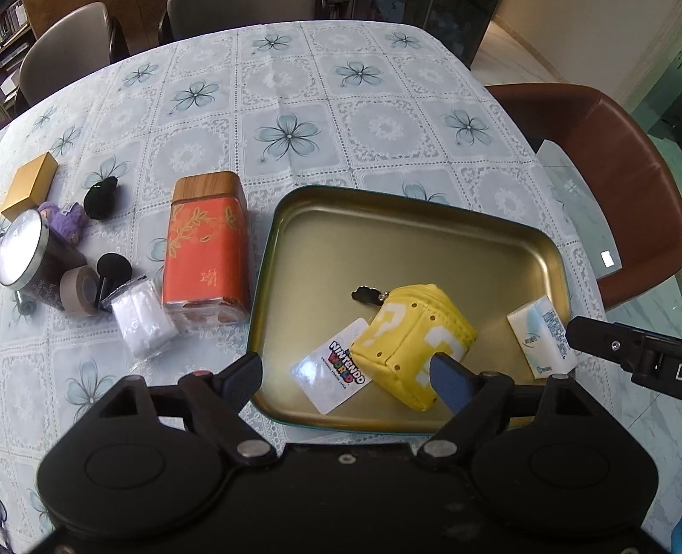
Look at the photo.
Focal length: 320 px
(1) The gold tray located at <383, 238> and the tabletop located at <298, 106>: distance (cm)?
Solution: 22.0 centimetres
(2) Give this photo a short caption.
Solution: Yellow question-mark pouch on a tray
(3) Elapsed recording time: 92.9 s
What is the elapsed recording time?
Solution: 92.9 s
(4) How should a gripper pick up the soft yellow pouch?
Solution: Grasp its sides gently and lift.
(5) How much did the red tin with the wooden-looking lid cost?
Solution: Can't tell from the photo.
